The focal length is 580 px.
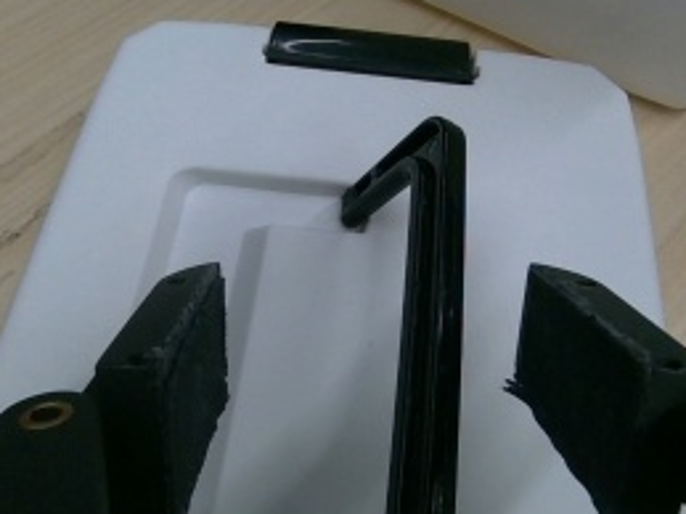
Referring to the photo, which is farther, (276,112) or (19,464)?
(276,112)

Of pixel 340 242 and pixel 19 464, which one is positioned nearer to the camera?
pixel 19 464

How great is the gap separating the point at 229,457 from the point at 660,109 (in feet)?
0.663

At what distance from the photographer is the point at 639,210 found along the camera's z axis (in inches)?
6.83

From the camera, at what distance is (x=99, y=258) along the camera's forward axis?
6.27 inches

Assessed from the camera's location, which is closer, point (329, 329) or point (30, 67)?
point (329, 329)

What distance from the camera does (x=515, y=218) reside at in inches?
6.75

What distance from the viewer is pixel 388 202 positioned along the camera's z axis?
15.6 centimetres

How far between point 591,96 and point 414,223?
0.105 metres

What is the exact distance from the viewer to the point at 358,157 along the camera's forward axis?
17.7 centimetres

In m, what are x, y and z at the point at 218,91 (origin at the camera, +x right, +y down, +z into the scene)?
(-0.040, -0.054, 0.186)

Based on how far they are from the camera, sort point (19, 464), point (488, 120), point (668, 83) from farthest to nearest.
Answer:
point (668, 83) > point (488, 120) > point (19, 464)

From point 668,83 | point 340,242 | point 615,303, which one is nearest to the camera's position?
point 615,303

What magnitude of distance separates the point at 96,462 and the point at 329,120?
0.141 meters

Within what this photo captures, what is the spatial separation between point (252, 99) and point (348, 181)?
43 mm

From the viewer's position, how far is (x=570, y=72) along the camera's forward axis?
0.642 ft

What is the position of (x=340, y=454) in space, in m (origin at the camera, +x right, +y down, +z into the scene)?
(-0.001, 0.048, 0.139)

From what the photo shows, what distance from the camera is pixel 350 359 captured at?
5.89 inches

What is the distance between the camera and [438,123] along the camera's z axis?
0.131m

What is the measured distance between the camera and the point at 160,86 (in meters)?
0.187

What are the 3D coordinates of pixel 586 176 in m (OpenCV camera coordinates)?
(0.074, -0.025, 0.178)

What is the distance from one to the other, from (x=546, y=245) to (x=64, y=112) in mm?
178
